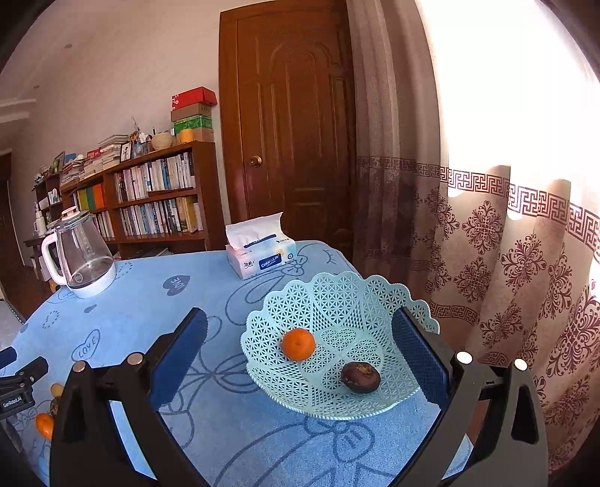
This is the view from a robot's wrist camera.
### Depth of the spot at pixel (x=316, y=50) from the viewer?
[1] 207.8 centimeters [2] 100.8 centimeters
[2]

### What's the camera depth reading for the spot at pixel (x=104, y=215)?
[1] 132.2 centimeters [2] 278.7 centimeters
[1]

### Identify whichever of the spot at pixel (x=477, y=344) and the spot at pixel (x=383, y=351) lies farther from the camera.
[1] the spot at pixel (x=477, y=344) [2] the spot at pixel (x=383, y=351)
[1]

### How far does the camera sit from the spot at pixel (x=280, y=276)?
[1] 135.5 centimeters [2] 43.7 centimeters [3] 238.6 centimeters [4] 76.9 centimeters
[2]

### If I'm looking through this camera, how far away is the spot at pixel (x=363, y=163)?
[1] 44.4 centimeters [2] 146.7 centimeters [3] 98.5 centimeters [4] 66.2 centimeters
[3]

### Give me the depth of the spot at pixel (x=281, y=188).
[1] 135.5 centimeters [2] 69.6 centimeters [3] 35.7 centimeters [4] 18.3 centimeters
[1]

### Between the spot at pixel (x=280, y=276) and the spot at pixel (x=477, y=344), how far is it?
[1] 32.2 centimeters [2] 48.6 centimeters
[2]

